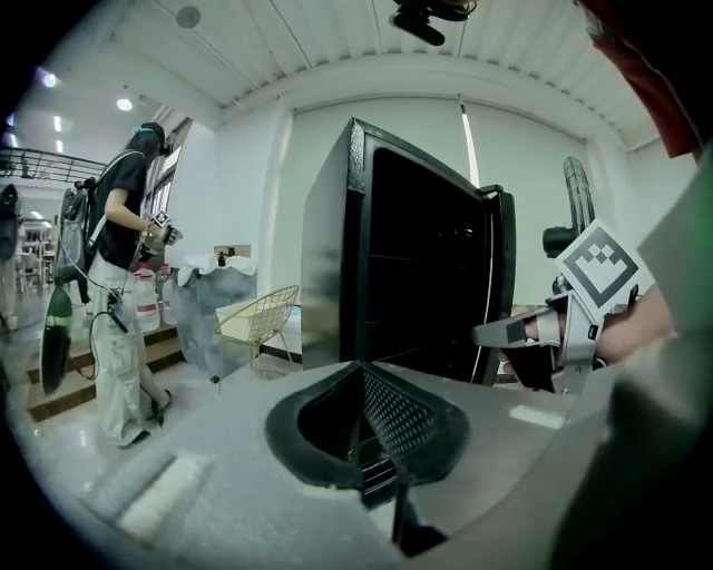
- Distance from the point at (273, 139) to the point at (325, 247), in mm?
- 1790 mm
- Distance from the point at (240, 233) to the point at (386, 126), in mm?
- 1642 mm
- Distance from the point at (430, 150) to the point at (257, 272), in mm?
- 1789 mm
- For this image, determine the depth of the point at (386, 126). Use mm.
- 1175 mm
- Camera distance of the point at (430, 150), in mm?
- 1130 mm
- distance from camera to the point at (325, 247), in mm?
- 233 mm
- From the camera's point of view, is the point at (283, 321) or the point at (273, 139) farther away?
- the point at (273, 139)
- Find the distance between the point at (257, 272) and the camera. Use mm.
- 1317 mm
